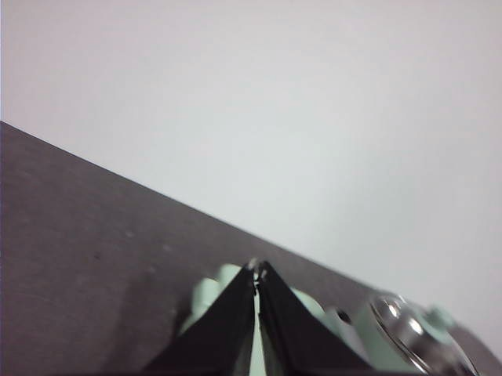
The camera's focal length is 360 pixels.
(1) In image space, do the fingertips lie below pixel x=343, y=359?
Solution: no
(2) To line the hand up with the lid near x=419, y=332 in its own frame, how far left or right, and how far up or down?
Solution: 20.1 cm right, 25.4 cm down
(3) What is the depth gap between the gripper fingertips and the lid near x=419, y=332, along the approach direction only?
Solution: 25.0 cm
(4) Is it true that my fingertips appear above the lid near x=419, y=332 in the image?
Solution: yes
